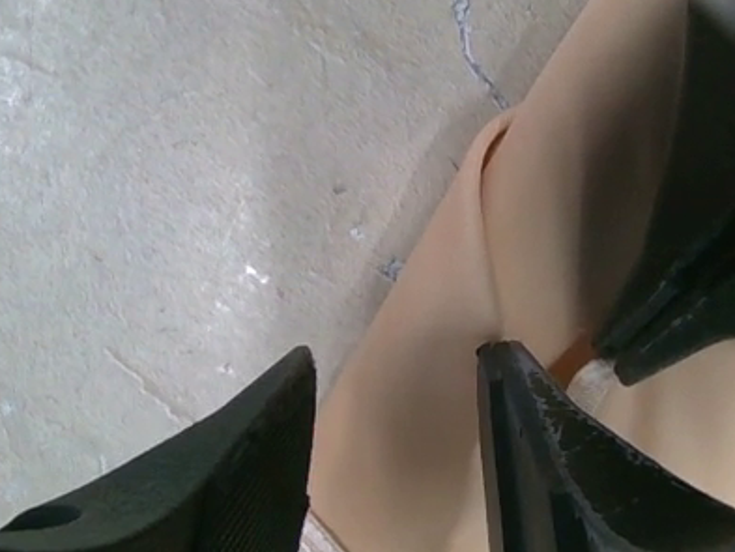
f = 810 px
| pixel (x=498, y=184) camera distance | 15.4 centimeters |
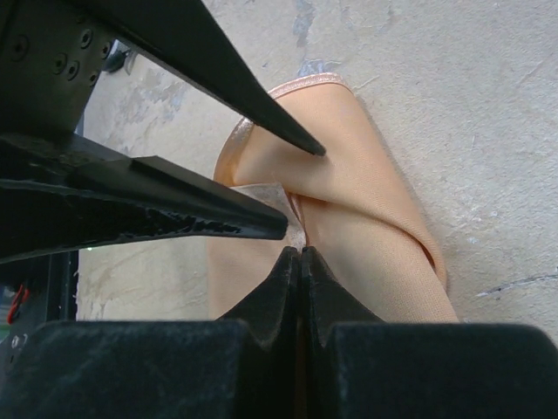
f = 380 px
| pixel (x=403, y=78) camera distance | 15.5 centimeters |
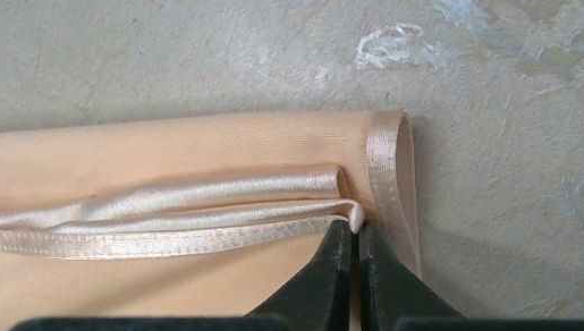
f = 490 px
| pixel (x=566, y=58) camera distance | 13.0 centimeters |
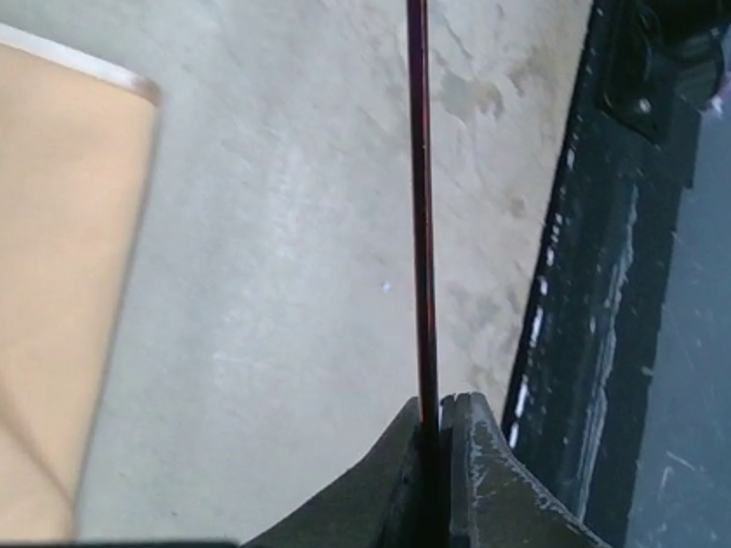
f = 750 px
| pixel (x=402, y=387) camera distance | 38.9 centimeters |
